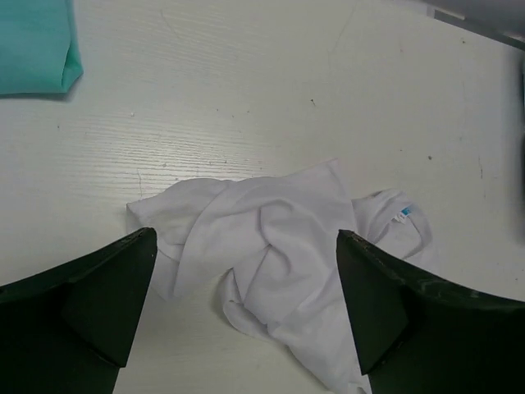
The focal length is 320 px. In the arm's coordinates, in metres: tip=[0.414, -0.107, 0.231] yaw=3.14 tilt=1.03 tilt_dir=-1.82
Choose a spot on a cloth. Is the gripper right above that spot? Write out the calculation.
Cloth: at (268, 230)
Going straight down, the gripper lands at: (180, 232)
Error right in the picture ≈ 0.086 m
Error up in the picture ≈ 0.002 m
Picture right, in the arm's axes = (cos(yaw), sin(yaw)) = (cos(3.14), sin(3.14)) = (-1.000, 0.002)
Picture up, in the arm's axes = (-sin(yaw), cos(yaw)) = (-0.002, -1.000)
Move = error right * picture right + error up * picture up = 0.086 * (-1.000, 0.002) + 0.002 * (-0.002, -1.000) = (-0.086, -0.002) m
New position = tip + move = (0.414, -0.107) + (-0.086, -0.002) = (0.328, -0.109) m
Distance to move = sqrt((-0.086)^2 + (-0.002)^2) = 0.086 m
Lined up (within 0.02 m)? 0.086 >= 0.02, so no
